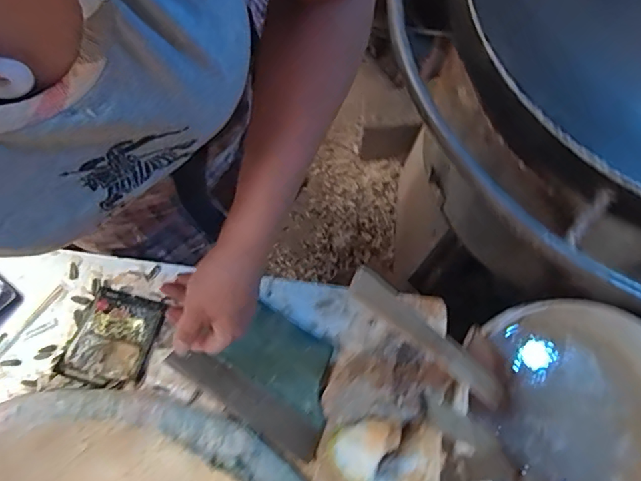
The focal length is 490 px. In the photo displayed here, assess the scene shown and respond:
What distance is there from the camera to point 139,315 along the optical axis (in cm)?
59.5

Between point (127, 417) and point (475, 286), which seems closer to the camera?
point (127, 417)

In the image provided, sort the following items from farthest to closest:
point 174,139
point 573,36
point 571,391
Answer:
point 571,391, point 573,36, point 174,139

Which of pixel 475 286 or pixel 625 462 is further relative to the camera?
pixel 475 286

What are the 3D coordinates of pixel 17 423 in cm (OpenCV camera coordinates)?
(-32.1, 19.4, 51.7)

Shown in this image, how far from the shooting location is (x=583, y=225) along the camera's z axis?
0.482 metres

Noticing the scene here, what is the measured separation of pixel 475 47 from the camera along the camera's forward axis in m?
0.564

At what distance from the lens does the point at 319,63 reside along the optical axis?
340mm

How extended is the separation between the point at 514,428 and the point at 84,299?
1.842 ft

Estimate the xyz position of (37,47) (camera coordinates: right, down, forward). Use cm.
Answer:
(-12.6, -8.6, 21.8)

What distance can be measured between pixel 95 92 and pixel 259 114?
15.1cm

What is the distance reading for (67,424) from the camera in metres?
0.526

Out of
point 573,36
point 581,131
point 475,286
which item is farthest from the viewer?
point 475,286

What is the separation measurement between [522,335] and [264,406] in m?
0.376

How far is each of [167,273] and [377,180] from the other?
93.3 centimetres

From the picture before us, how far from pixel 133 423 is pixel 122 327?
11.7cm

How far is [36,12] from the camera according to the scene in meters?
0.203

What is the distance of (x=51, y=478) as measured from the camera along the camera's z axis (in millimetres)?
500

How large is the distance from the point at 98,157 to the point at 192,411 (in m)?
0.367

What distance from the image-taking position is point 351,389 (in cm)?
56.0

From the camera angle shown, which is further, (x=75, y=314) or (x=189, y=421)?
(x=75, y=314)

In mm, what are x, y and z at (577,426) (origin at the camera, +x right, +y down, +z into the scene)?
(337, 243, 639)

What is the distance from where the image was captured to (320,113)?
35.3 cm
